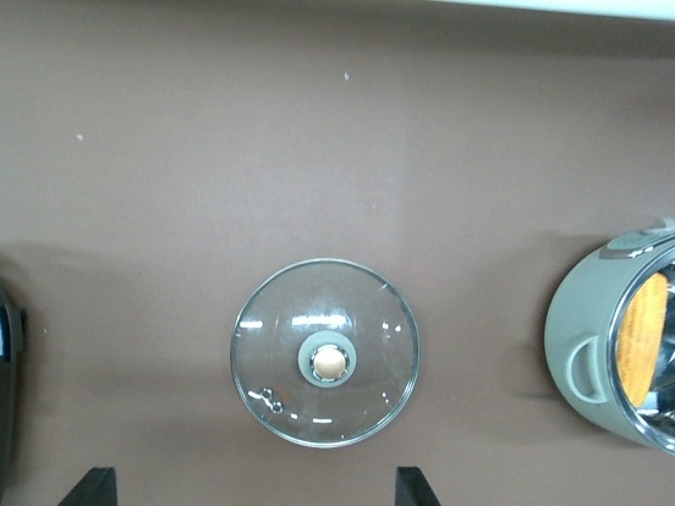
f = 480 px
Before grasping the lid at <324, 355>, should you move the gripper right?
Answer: Yep
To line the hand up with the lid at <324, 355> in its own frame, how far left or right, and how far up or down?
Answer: Move 5.4 cm right and 4.1 cm down.
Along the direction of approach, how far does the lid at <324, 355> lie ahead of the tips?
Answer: Looks like 40.4 cm.
